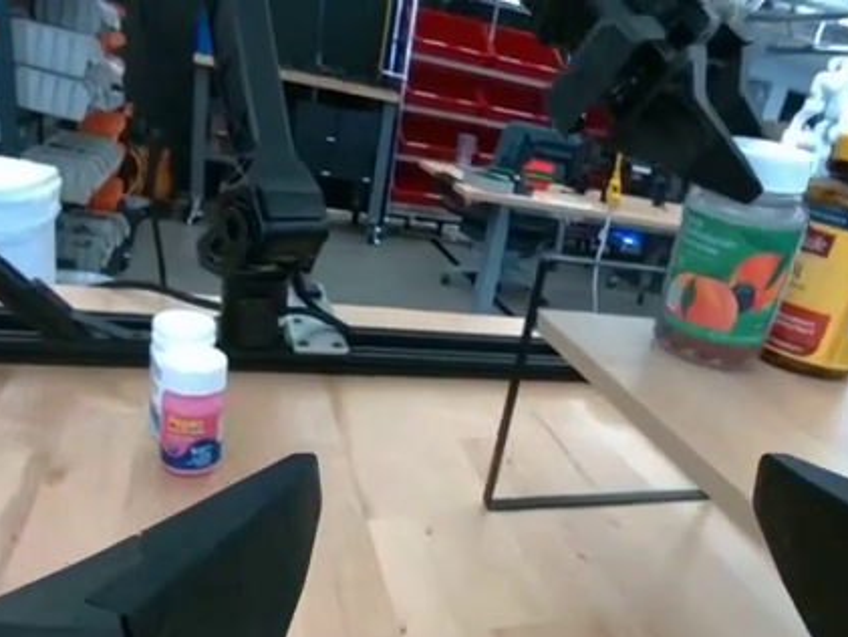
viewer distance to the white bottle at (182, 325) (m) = 0.433
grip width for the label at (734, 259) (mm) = 59
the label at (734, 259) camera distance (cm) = 33.2
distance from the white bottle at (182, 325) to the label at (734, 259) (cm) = 34.4
